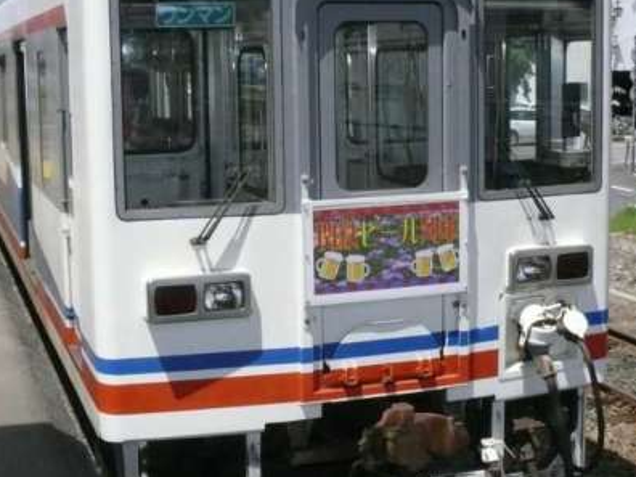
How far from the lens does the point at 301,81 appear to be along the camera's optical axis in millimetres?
4759

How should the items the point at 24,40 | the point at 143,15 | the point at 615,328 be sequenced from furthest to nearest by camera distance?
the point at 615,328, the point at 24,40, the point at 143,15

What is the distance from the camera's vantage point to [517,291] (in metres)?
5.22

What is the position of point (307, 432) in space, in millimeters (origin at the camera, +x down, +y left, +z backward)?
(879, 47, -5231)

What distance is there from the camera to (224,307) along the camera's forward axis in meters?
4.75

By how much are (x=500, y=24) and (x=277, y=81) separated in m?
1.09

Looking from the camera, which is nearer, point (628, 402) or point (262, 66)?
point (262, 66)

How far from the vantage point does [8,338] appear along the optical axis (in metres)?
9.38

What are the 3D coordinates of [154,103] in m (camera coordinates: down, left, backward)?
(-0.56, 0.68, -4.74)

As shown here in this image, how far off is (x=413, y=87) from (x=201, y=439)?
1.79 meters

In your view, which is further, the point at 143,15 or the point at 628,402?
the point at 628,402

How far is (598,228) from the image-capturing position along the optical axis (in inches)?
215

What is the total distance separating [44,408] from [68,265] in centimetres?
218

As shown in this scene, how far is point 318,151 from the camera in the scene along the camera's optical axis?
4.84 metres

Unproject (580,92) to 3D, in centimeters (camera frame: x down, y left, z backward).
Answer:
(-70, -125, -546)

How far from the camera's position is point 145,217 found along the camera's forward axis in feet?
15.4

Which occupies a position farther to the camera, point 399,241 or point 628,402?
point 628,402

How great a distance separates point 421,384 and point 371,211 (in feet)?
2.66

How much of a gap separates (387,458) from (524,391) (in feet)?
2.66

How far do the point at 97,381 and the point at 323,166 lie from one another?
1312mm

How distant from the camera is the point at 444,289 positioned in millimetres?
5022

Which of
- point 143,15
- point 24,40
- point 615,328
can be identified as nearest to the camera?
point 143,15

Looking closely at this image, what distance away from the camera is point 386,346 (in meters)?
4.98
